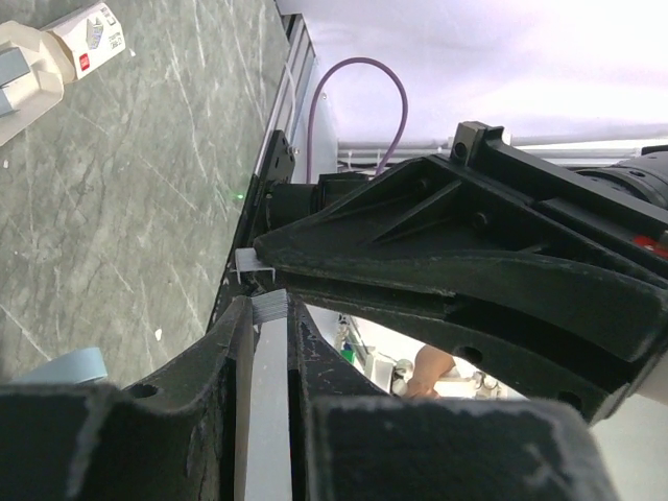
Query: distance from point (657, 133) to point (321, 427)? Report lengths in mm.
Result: 893 millimeters
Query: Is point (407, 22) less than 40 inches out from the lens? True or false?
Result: True
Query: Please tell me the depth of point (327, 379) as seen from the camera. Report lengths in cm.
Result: 8.2 centimeters
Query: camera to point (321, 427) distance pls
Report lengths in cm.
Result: 3.6 centimeters
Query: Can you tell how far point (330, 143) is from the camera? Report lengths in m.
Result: 0.808 meters
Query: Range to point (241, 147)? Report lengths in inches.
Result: 19.2 inches
